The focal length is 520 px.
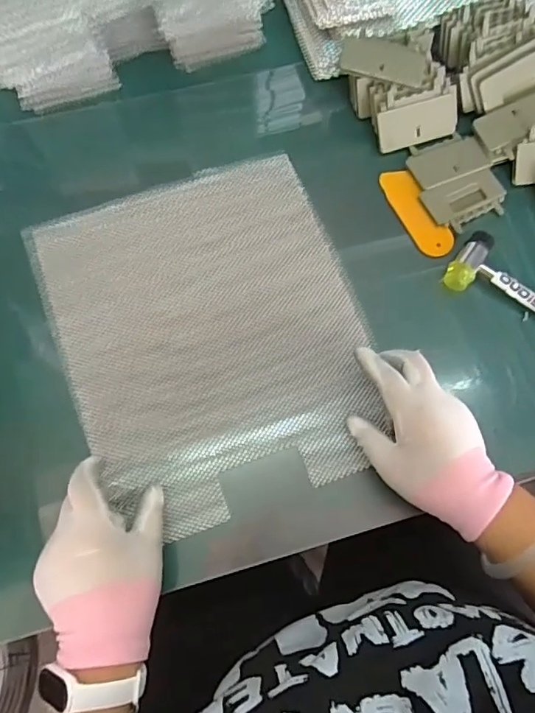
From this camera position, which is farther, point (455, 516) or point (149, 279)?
point (149, 279)

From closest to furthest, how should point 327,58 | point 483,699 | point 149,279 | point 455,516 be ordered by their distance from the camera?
point 483,699
point 455,516
point 149,279
point 327,58

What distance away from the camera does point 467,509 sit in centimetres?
39.9

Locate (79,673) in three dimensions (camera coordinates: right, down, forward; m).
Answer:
(-0.127, 0.215, 0.353)

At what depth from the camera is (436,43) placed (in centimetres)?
56.8

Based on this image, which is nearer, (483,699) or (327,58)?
(483,699)

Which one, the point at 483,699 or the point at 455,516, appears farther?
the point at 455,516

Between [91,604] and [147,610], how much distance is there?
4.3 centimetres

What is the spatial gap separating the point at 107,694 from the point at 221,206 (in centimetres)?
42.4

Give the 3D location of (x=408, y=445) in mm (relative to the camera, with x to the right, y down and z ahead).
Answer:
(113, 71, 416)

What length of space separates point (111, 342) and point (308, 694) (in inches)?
12.42

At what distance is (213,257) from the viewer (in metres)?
0.52

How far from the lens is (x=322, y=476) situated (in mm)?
456

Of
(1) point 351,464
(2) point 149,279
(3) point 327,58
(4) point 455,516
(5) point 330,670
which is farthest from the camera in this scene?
(3) point 327,58

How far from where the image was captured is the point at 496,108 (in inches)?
21.72

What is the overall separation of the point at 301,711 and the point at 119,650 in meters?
0.16

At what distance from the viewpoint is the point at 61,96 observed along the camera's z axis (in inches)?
22.51

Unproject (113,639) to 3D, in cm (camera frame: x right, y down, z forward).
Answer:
(-10.7, 19.8, 36.3)

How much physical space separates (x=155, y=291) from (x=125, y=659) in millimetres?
305

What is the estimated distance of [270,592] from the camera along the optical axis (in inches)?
23.84

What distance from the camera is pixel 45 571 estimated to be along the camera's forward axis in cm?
38.2

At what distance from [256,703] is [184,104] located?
0.61m

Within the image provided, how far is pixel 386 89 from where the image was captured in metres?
0.54
